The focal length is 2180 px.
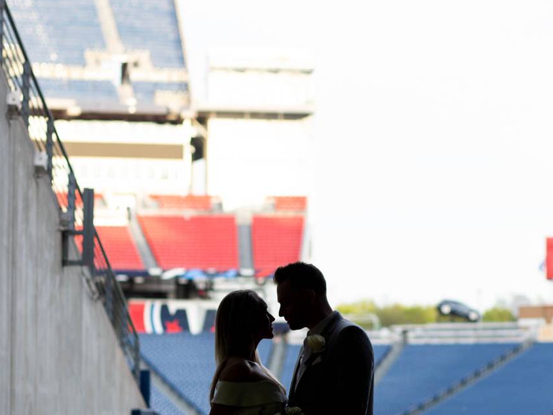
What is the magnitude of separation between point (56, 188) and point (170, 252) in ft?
204

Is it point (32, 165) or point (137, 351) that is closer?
point (32, 165)

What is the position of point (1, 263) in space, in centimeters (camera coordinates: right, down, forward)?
(-171, 35, 1355)

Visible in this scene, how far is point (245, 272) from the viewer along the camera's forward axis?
252 ft

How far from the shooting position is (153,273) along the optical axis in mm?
76298

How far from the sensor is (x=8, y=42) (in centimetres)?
1543

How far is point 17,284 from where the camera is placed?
561 inches

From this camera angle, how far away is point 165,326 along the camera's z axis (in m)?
74.4

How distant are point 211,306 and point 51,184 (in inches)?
2407

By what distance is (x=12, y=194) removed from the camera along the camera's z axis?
14229 millimetres

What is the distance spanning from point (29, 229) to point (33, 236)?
0.74 feet

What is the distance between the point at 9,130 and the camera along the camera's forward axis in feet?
47.1

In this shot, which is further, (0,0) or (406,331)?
(406,331)

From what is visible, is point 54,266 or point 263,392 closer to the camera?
point 263,392

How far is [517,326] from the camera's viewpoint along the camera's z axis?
76.8 meters

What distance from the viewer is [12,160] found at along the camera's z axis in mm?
14377

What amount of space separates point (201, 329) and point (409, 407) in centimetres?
1887

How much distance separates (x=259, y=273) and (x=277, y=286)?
69.9 m

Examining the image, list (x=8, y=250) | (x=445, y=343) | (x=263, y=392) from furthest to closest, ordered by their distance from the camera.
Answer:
(x=445, y=343) → (x=8, y=250) → (x=263, y=392)

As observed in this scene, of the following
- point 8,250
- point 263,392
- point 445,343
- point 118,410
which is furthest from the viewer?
point 445,343

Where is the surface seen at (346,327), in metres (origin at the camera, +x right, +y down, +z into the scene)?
(0.23, 0.39, 7.16)

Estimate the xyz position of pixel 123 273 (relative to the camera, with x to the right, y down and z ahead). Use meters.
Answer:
(-5.40, 2.34, 76.79)

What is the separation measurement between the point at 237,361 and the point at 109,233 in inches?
2844
